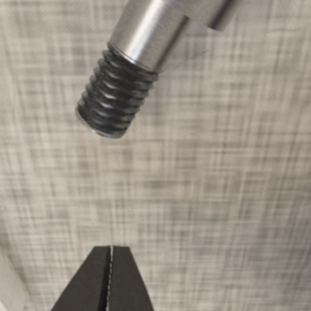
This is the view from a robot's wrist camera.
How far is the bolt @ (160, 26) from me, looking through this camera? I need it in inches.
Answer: 4
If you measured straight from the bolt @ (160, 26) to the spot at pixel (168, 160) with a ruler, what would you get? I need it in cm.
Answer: 7
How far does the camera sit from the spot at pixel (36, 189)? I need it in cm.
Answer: 17
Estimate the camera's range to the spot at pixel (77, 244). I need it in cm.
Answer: 19
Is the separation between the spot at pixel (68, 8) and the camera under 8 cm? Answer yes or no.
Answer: no
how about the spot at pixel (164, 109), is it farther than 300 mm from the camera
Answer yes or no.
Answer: no
